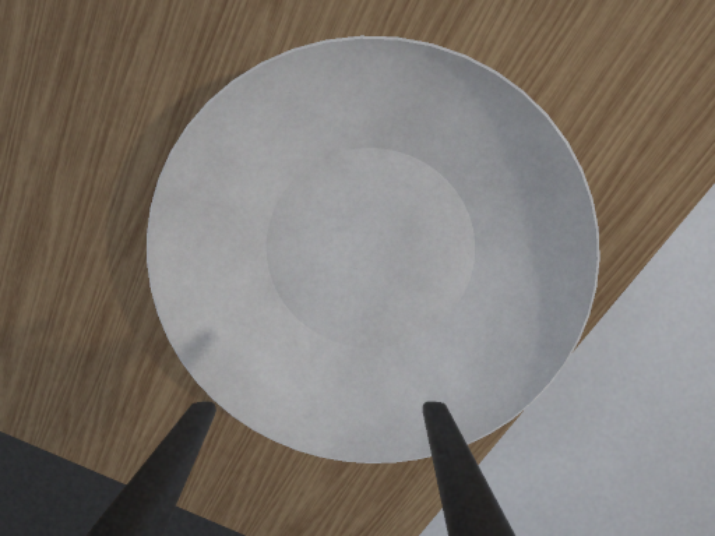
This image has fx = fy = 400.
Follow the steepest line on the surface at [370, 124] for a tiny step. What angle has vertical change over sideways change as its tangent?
40 deg
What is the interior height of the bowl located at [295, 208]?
54 mm
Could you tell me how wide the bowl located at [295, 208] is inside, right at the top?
226 mm
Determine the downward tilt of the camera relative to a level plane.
71 deg
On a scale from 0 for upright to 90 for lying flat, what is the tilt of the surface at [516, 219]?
47 deg
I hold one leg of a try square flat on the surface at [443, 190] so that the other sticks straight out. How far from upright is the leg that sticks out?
1 deg
